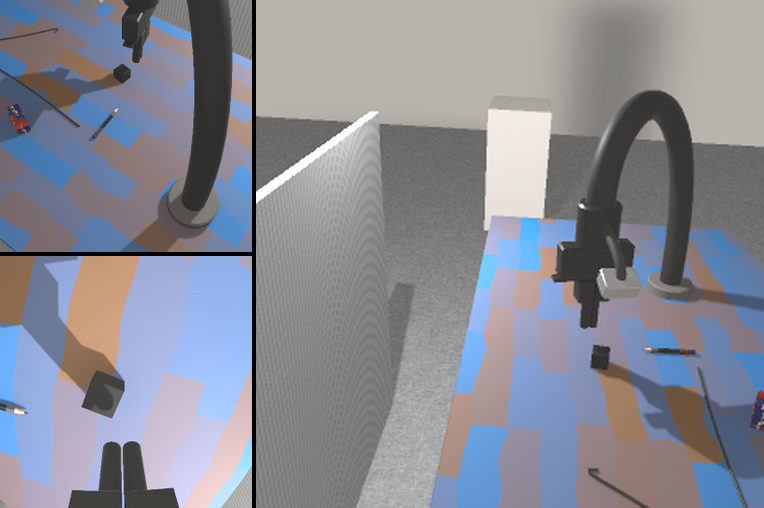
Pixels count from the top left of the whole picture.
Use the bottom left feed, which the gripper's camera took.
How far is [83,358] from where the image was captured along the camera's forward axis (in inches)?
6.71

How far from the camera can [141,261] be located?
0.14 m

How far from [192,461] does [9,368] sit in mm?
227

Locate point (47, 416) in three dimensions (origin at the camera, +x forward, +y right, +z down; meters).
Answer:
(0.187, -0.082, 0.035)

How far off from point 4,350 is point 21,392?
0.05 metres

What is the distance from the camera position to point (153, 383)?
0.18 meters

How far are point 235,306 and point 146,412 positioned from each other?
5.35 inches

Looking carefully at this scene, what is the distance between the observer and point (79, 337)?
0.540 feet

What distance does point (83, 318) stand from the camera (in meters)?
0.16

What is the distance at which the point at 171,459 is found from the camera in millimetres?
205

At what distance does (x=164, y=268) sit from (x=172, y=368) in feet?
0.30

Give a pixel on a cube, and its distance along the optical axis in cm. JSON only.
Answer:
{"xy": [104, 394], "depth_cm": 15.2}

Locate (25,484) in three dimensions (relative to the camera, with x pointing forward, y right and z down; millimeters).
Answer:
(219, -142, 139)

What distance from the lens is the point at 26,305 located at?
15.4cm

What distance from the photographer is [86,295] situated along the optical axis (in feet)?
0.51
